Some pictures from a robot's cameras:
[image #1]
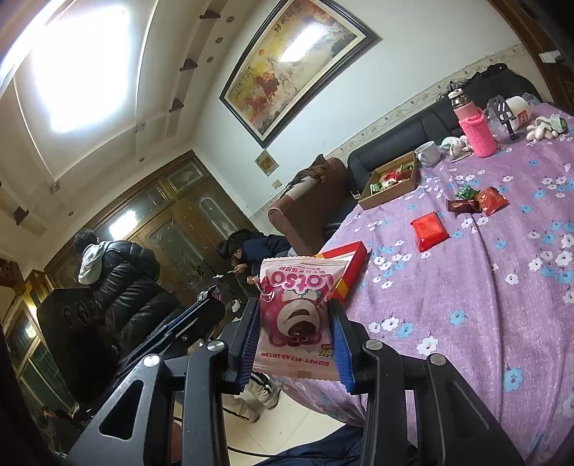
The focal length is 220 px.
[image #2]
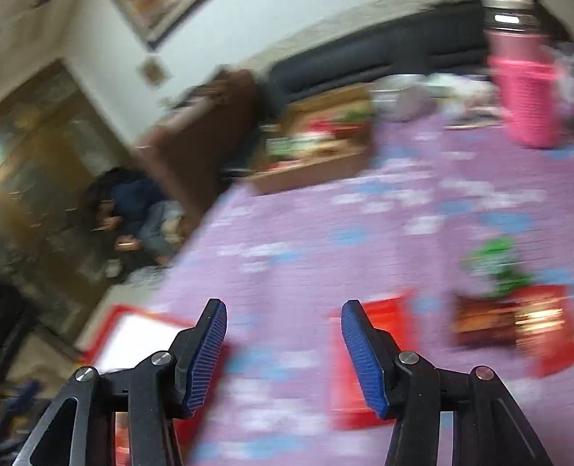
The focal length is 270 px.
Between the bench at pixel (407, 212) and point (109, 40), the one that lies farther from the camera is point (109, 40).
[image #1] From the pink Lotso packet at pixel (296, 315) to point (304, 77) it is 2.27 metres.
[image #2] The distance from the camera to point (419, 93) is 0.37 metres.
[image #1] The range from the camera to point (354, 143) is 1.89 metres.
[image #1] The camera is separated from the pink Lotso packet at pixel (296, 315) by 0.10 metres.
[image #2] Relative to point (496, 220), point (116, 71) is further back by 1.81 metres.
